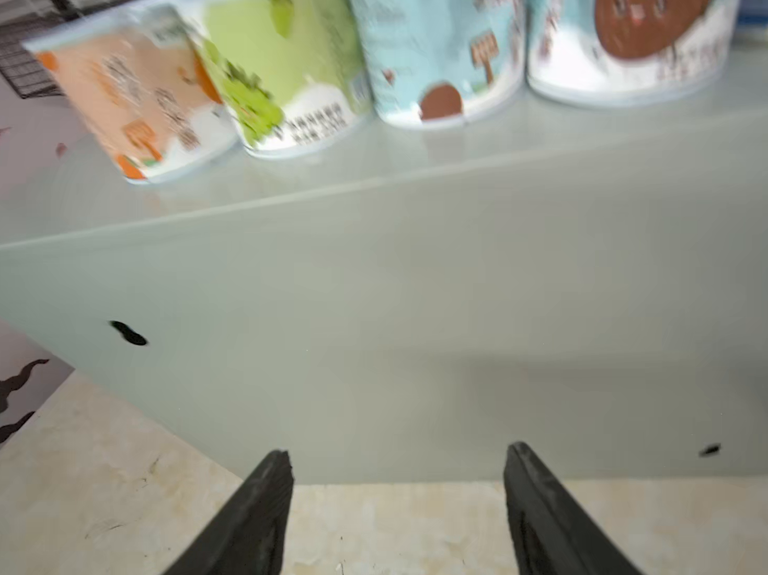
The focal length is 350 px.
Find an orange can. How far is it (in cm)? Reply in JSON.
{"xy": [137, 107], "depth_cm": 15.7}
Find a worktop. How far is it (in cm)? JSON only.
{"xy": [451, 291], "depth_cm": 17.2}
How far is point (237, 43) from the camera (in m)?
0.129
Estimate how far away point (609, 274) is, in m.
0.160
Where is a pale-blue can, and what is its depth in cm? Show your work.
Position in the image: (436, 47)
Opposite edges: (363, 48), (525, 48)
Size in the image = 525 − 363 = 162 px
Physical size ≈ 6.9 cm
Distance = focal length × physical size ÷ size in the image = 350 × 6.9 ÷ 162 = 14.9 cm
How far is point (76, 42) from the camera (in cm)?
14.0
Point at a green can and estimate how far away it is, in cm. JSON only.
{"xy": [283, 74], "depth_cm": 13.8}
